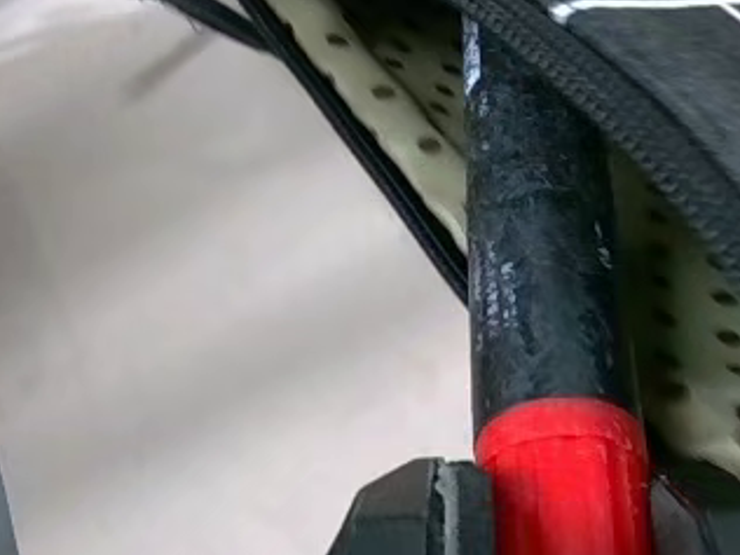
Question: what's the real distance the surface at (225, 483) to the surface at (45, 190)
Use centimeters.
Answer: 13.7 cm

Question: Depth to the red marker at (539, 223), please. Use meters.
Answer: 0.106 m

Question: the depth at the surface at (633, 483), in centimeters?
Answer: 8.4 cm

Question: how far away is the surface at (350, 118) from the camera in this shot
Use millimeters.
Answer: 153 mm

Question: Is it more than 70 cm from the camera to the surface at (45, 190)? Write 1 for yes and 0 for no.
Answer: 0

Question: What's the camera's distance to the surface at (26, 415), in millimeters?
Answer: 248 mm

